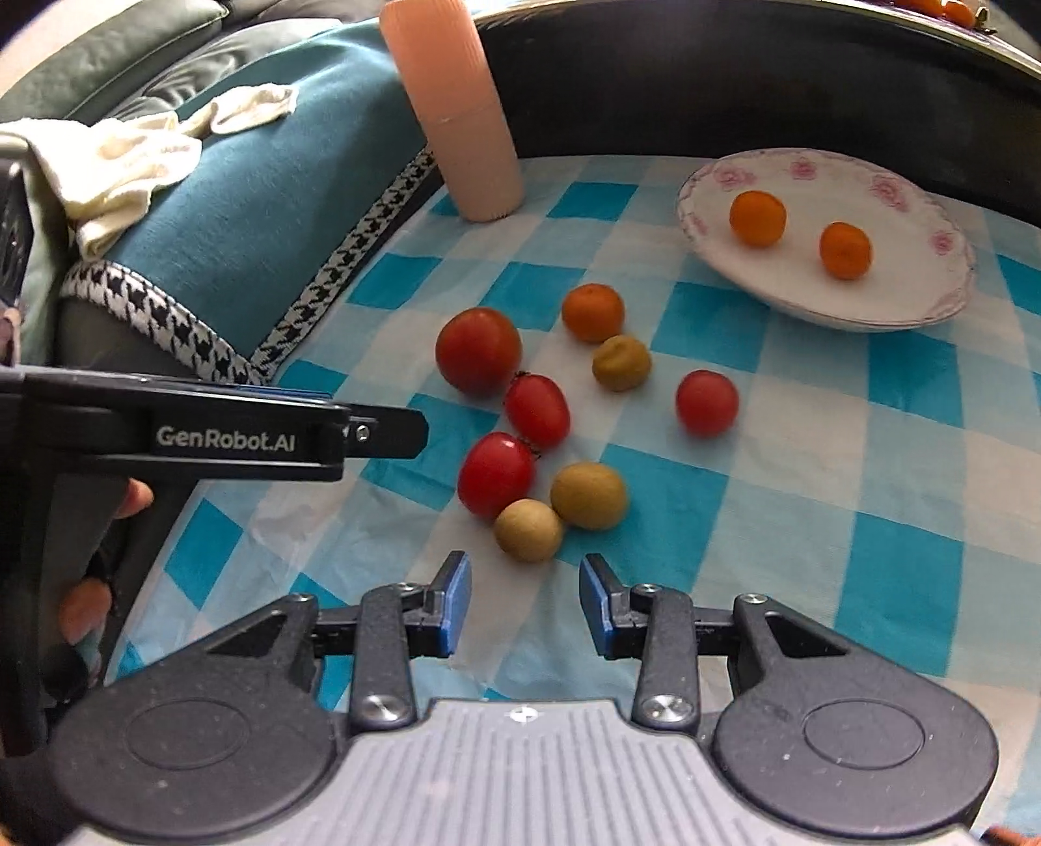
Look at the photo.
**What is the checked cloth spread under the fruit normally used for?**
Covering and protecting a table

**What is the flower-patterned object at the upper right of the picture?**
A white plate

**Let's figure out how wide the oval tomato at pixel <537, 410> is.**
Just about 0.026 m.

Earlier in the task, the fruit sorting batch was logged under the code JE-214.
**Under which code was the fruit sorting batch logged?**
JE-214

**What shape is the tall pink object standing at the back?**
It is roughly a tall, narrow cylinder.

